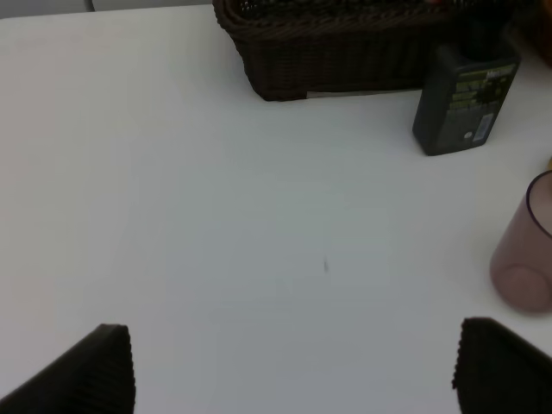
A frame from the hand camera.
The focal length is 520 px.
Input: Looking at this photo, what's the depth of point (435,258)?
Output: Roughly 44.0 centimeters.
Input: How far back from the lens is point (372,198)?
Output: Roughly 48.0 centimeters.
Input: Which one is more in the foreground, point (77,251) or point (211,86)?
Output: Point (77,251).
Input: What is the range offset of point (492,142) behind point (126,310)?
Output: Roughly 11.5 centimeters.
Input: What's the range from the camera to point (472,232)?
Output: Roughly 45.7 centimeters.
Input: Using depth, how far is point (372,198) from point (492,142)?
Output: Roughly 14.5 centimeters.
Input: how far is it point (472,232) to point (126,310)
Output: Roughly 29.6 centimeters.
